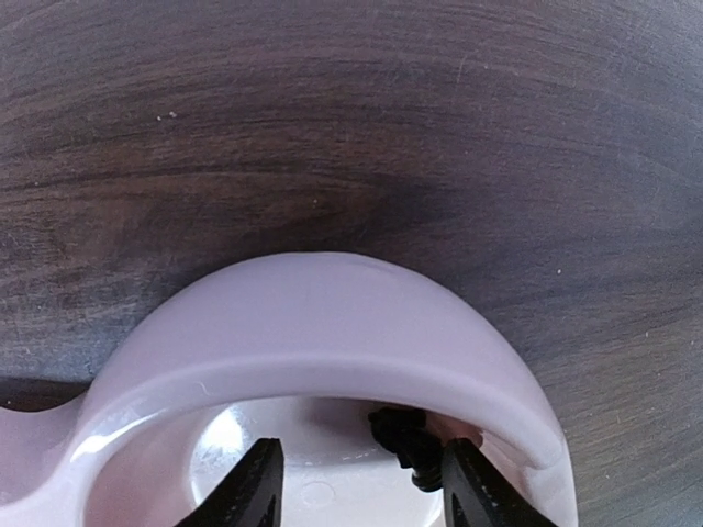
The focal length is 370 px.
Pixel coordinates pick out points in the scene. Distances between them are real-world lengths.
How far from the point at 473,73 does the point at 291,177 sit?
69mm

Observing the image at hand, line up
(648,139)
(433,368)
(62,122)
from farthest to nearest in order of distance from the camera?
(648,139) → (62,122) → (433,368)

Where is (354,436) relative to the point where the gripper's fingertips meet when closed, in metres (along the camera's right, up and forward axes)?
(-0.003, -0.001, 0.016)

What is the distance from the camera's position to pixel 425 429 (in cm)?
10.2

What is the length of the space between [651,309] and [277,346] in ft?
0.505

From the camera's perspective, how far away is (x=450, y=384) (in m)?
0.061

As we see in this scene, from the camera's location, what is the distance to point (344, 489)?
0.360 ft

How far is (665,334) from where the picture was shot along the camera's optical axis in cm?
12.7

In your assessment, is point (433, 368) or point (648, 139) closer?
point (433, 368)

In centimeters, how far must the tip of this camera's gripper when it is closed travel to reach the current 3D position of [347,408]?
1.8

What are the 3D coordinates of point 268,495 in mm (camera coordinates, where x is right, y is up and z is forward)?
(-23, -60, 81)

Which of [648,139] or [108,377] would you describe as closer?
[108,377]

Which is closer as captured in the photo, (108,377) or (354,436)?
(108,377)

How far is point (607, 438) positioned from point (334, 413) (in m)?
0.124

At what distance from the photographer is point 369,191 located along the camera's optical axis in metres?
0.108

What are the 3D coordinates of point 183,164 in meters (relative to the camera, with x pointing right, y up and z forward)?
(-0.052, 0.029, 0.101)

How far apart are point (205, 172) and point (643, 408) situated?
203 millimetres

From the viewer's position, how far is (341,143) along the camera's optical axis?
106 millimetres

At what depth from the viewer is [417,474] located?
0.100 meters

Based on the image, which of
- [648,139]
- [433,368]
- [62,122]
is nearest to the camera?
[433,368]

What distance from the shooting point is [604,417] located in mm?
125

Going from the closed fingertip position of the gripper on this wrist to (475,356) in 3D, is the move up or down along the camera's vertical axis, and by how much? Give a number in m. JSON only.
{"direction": "up", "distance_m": 0.036}

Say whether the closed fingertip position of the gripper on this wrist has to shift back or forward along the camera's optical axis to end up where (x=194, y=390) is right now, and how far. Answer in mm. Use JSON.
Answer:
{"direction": "back", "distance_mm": 36}

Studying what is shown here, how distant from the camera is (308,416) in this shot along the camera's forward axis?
0.105 m

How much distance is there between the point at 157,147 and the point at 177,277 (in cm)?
4.1

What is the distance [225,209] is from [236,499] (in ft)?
0.253

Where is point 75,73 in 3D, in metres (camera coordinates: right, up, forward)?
(-0.100, 0.066, 0.093)
